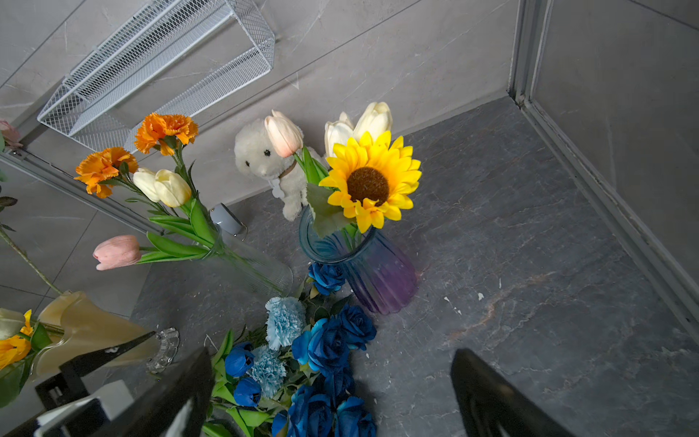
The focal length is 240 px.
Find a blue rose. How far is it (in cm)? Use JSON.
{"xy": [360, 331], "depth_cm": 37.2}
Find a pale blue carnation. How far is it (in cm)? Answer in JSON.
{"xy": [285, 322], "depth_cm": 38.1}
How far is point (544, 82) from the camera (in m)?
0.482
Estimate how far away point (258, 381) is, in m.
0.355
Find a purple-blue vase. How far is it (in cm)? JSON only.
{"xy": [377, 267], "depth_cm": 31.1}
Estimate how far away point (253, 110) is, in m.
0.574
